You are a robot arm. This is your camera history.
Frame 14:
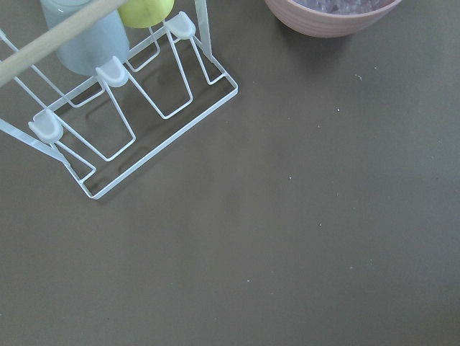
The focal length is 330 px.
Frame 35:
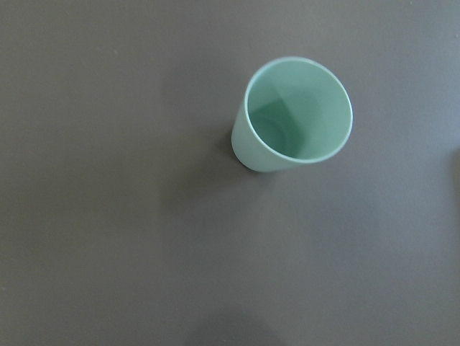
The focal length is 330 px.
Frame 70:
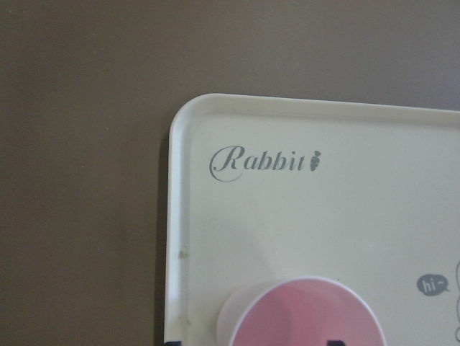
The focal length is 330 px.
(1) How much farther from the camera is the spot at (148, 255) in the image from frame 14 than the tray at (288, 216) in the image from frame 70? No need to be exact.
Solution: 0.15 m.
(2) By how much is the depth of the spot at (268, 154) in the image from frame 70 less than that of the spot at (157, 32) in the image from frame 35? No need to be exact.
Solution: 0.04 m.
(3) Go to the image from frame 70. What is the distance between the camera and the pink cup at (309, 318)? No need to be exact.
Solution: 0.23 m.
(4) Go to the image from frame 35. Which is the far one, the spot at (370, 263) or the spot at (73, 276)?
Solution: The spot at (370, 263).
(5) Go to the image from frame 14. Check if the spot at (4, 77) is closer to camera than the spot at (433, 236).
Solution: Yep.
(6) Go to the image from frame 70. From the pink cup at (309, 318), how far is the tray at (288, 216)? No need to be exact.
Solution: 0.07 m.
